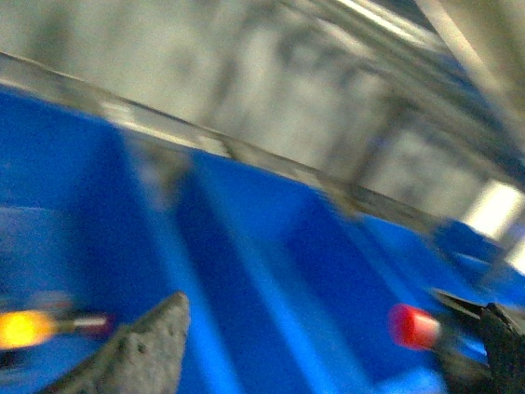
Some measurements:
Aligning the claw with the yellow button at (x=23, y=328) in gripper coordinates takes 0.268 m left and 0.186 m down.
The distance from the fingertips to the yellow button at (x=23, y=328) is 0.372 m.
